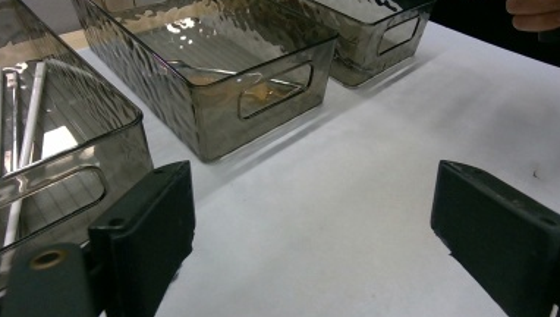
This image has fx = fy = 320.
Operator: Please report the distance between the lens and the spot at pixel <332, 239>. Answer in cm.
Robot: Around 22.6 cm
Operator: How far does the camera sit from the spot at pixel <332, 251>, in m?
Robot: Around 0.220 m
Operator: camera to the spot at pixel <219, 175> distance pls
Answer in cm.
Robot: Around 26.1 cm
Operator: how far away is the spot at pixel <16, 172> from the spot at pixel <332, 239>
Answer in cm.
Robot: Around 18.5 cm
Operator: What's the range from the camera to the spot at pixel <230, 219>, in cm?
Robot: Around 23.3 cm
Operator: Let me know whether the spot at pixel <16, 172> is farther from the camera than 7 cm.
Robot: Yep
